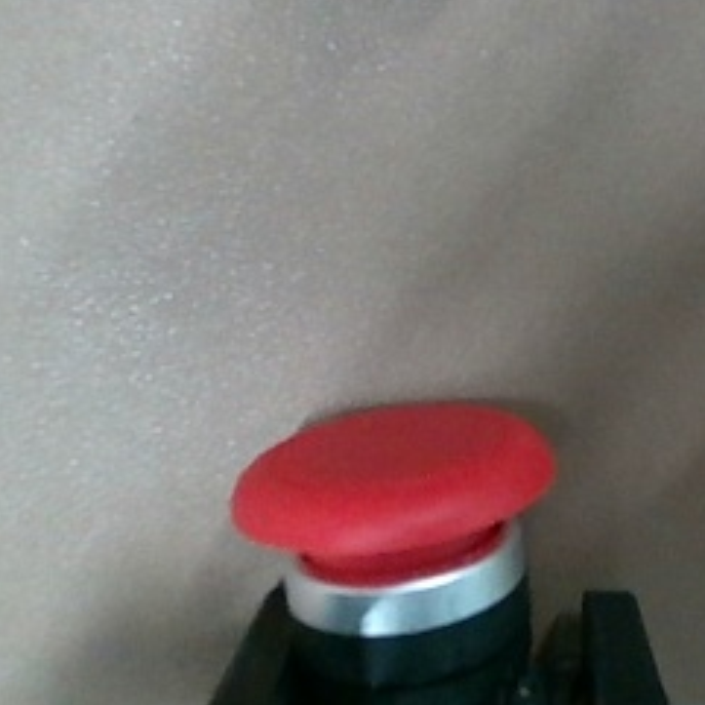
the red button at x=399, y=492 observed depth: 13.0 cm
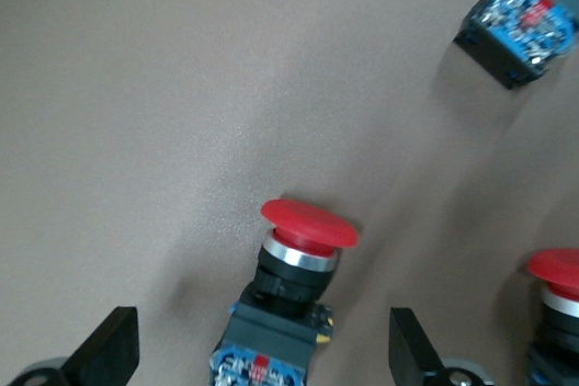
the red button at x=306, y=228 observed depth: 15.1 cm
